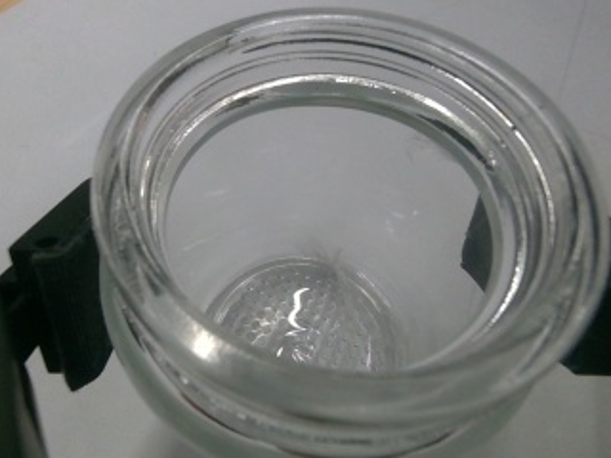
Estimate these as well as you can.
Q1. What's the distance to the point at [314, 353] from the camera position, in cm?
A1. around 13.4 cm

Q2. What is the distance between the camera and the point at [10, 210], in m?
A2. around 0.164 m

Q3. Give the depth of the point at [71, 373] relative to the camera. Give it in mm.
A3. around 75 mm

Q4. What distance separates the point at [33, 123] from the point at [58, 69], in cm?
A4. around 4.1 cm

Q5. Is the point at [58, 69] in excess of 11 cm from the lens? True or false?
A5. true

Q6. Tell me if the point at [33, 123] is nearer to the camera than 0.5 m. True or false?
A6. true

